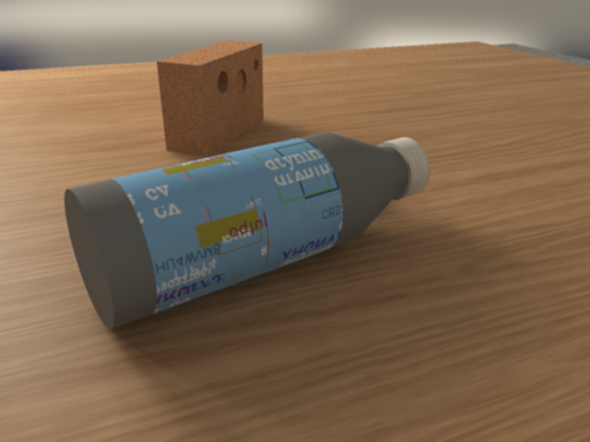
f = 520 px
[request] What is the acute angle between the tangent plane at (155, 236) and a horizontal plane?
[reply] about 57 deg
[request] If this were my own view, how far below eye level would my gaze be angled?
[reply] about 28 deg
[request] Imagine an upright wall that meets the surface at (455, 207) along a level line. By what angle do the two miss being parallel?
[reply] about 90 deg
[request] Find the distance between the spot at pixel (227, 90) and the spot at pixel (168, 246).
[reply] about 21.1 centimeters
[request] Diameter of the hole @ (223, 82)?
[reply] about 1.5 centimeters
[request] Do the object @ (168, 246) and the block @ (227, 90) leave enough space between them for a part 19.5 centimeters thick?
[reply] no
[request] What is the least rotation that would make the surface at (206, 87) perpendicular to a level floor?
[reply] about 0 deg
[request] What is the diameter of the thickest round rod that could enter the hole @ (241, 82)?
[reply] about 1.8 centimeters
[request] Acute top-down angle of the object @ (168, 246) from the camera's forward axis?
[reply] about 55 deg
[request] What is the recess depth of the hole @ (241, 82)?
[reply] about 0.3 centimeters
